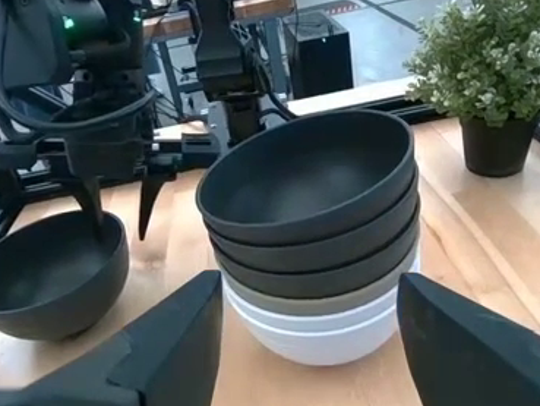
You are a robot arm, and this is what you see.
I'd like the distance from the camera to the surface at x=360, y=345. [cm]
around 30.4 centimeters
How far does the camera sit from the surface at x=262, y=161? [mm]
around 384 millimeters
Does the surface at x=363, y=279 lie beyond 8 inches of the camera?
yes
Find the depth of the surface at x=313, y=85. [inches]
around 101.9 inches
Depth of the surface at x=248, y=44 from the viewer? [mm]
around 620 millimeters
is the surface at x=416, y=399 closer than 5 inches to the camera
no
